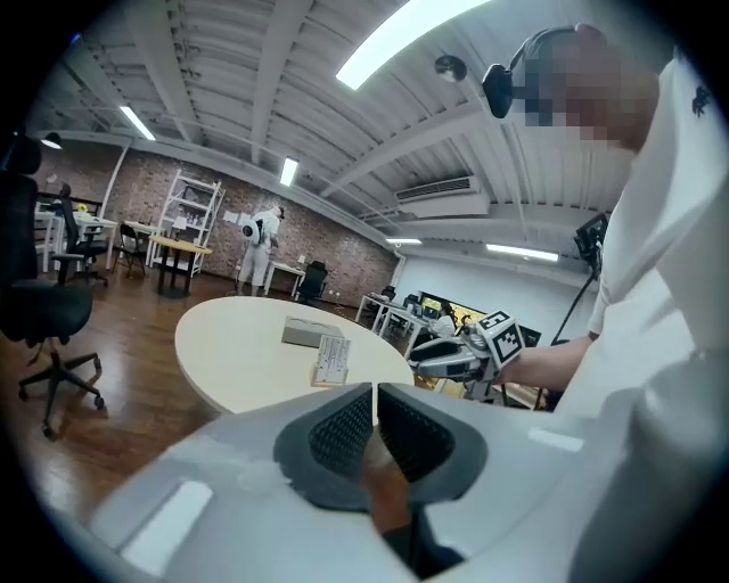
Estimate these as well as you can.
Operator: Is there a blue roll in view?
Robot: No
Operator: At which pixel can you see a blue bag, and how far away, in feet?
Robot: Not in the image
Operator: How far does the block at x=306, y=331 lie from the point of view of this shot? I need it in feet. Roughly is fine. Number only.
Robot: 2
